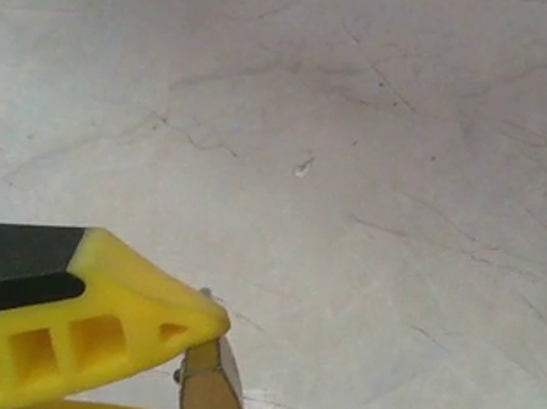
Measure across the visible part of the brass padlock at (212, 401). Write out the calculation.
True size: about 1.2 cm
Edge pixels: (179, 407), (240, 397)
Apparent size = sqrt((240 - 179)^2 + (407 - 397)^2) = 62 px
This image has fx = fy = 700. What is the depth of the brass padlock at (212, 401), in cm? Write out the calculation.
Depth = focal length * true size / apparent size = 700 * 1.2 / 62 = 13.5 cm
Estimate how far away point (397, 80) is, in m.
0.286
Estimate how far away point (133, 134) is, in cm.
36.2
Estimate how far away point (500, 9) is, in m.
0.268
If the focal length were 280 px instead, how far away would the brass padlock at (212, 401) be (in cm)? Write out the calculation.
Depth = focal length * true size / apparent size = 280 * 1.2 / 62 = 5.4 cm
